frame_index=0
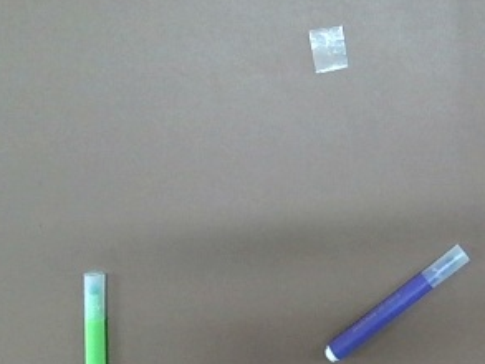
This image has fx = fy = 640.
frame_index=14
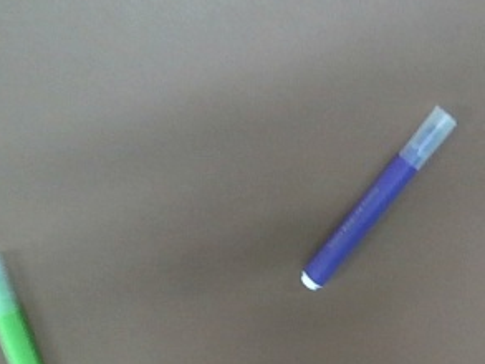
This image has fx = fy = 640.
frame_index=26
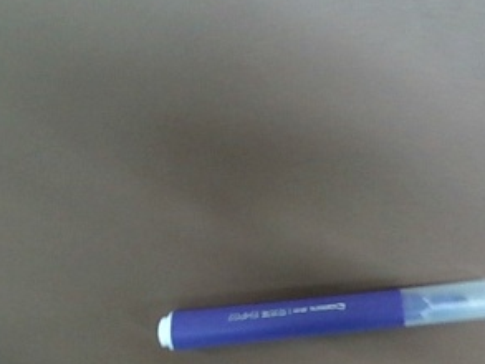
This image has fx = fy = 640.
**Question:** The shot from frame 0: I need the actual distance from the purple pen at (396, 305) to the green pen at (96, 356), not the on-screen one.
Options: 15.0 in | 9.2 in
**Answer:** 9.2 in

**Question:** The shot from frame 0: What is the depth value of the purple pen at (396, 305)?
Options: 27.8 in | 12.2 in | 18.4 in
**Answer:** 18.4 in

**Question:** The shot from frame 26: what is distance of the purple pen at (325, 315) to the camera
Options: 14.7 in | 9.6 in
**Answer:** 9.6 in

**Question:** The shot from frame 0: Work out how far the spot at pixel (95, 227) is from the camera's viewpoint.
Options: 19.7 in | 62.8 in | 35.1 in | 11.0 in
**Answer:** 19.7 in

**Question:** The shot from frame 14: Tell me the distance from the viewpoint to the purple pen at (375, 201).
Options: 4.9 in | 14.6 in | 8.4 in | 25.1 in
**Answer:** 14.6 in

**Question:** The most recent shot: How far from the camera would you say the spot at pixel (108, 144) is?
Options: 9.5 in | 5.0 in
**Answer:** 9.5 in

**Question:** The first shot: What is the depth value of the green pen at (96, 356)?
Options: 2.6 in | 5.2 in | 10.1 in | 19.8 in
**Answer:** 19.8 in

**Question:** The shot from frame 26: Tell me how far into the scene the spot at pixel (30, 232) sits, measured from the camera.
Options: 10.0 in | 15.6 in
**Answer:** 10.0 in

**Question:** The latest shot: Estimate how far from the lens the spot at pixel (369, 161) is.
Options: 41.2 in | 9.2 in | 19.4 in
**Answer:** 9.2 in

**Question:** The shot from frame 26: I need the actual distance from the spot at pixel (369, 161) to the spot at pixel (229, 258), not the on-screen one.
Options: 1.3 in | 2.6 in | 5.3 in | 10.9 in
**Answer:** 2.6 in

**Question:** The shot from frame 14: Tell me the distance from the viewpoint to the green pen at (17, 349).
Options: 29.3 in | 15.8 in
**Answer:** 15.8 in

